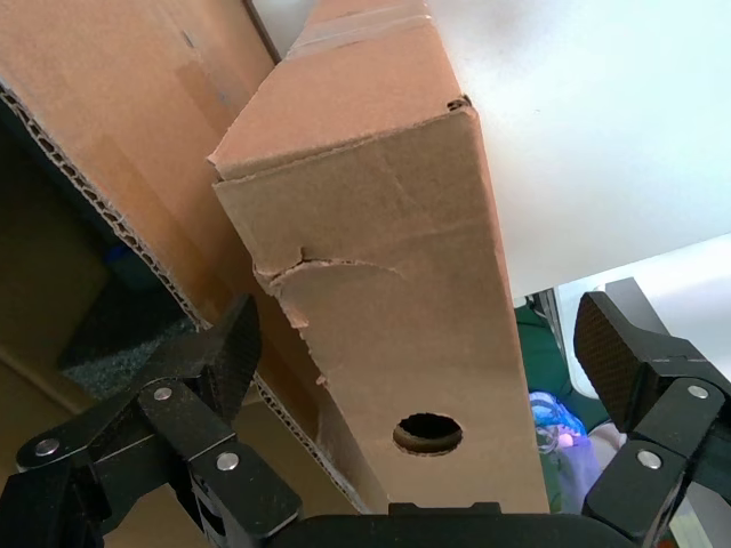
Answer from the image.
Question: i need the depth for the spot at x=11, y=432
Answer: Depth: 0.372m.

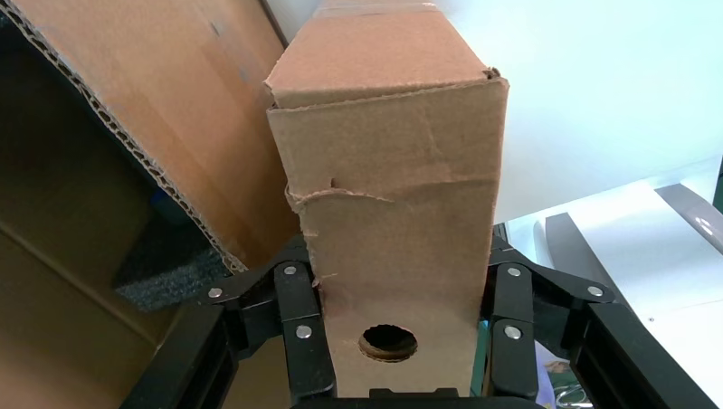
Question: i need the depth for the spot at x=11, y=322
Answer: Depth: 0.322m.

